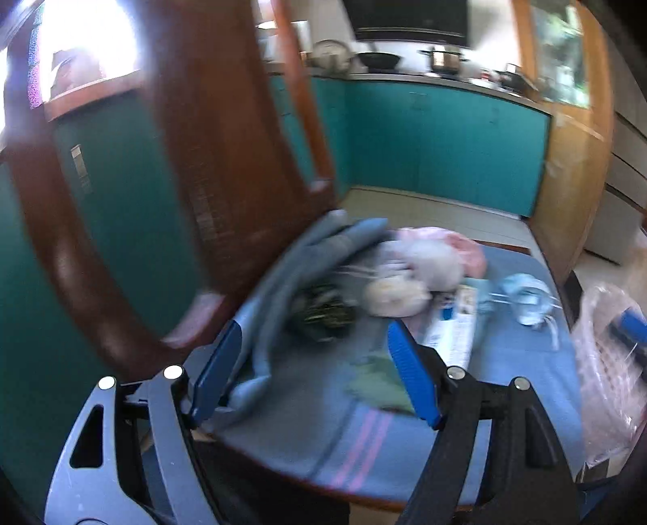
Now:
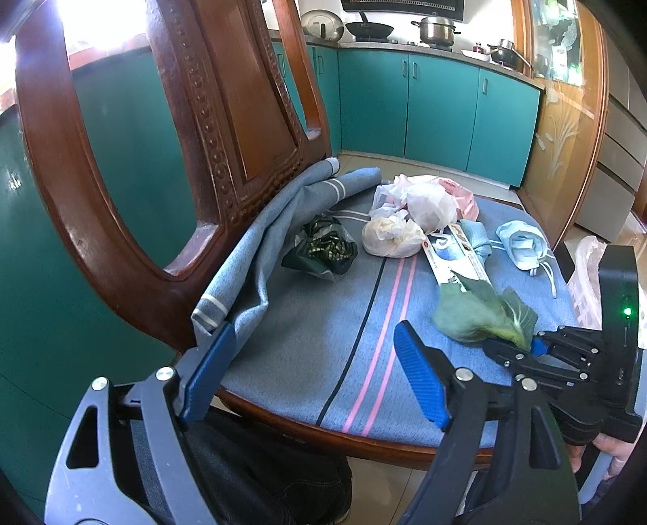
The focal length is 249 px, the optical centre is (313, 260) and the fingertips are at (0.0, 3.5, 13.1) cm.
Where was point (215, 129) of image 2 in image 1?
[213, 194]
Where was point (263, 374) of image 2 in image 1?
[262, 433]
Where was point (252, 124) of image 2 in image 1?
[253, 184]
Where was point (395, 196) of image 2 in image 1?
[399, 252]
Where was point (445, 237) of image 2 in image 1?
[448, 296]
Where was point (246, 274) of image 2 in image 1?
[248, 344]
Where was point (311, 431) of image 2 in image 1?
[304, 485]
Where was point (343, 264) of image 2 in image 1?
[344, 329]
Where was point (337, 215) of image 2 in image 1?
[340, 271]
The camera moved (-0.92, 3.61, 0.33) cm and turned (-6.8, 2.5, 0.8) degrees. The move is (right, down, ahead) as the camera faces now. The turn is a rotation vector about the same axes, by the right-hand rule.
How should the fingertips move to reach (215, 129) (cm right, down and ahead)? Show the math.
In image 1: (213, 194)
Lens distortion: too large to triangulate
Depth ≈ 17.5 cm
Right of the camera ≈ -8.2 cm
Down from the camera ≈ -10.9 cm
Offset = (right, down, depth) − fingertips = (-8.2, -10.9, 17.5) − (0.0, 3.5, 13.1) = (-8.2, -14.4, 4.4) cm
Between the fingers? no
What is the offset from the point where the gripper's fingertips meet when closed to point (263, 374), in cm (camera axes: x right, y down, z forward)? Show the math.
In image 1: (262, 433)
Lens distortion: too large to triangulate
Depth ≈ 18.9 cm
Right of the camera ≈ -4.2 cm
Down from the camera ≈ 9.6 cm
Offset = (right, down, depth) − fingertips = (-4.2, 9.6, 18.9) − (0.0, 3.5, 13.1) = (-4.2, 6.1, 5.8) cm
Between the fingers? no
